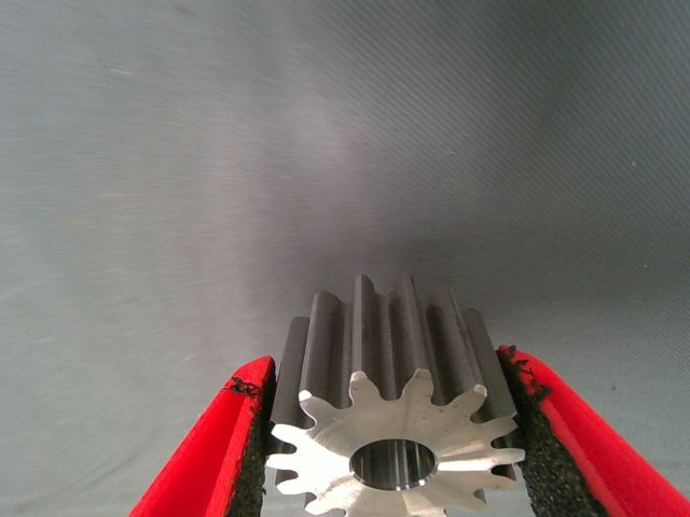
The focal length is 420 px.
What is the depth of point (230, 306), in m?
0.119
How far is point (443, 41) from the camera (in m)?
0.086
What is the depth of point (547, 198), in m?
0.104
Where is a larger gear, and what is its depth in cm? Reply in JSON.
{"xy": [394, 409], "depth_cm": 7.2}
